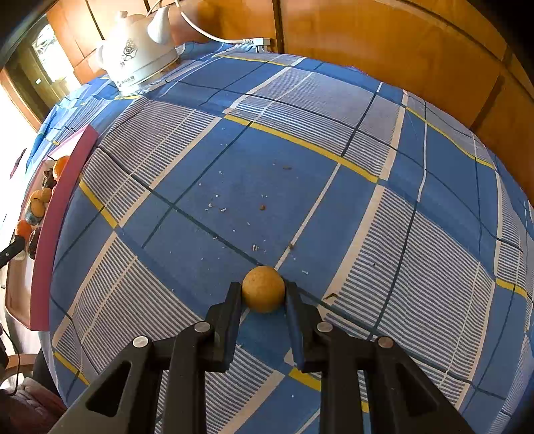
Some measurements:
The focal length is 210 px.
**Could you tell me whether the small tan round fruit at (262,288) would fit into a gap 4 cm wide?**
Yes

